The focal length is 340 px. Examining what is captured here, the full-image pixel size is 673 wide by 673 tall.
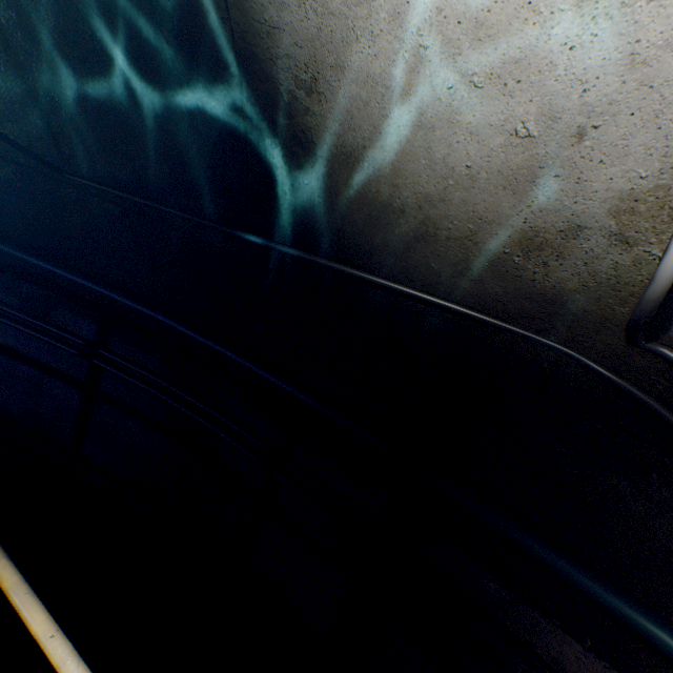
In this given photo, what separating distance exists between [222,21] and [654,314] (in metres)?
2.16

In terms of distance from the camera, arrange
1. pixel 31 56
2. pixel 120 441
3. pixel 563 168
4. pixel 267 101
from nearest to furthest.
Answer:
pixel 563 168 → pixel 267 101 → pixel 31 56 → pixel 120 441

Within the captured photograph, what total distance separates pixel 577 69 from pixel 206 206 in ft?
6.38

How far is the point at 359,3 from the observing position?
121cm

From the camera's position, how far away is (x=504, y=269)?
1.43 m

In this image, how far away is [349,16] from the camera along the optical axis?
125 cm

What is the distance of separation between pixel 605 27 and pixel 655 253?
68 cm

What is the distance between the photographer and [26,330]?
2646mm

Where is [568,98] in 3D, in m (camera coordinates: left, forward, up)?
(-0.73, 1.05, 0.75)

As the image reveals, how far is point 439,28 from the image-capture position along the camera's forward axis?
1128 millimetres

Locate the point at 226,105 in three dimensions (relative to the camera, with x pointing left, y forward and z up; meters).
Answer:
(0.59, 1.80, 1.23)

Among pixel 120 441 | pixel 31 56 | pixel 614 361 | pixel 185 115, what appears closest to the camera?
pixel 614 361

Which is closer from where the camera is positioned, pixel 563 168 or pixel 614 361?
pixel 563 168

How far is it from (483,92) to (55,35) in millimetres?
2387

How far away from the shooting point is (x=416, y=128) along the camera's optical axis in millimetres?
1355

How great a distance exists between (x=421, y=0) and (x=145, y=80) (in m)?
1.58

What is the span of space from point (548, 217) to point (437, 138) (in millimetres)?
521

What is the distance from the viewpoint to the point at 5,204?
8.34ft

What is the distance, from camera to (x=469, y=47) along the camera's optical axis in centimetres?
112

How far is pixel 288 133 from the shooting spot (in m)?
1.70

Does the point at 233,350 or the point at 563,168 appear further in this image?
the point at 233,350

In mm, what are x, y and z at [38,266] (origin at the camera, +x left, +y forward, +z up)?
(2229, 2516, 523)

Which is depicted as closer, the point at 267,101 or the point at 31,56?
the point at 267,101
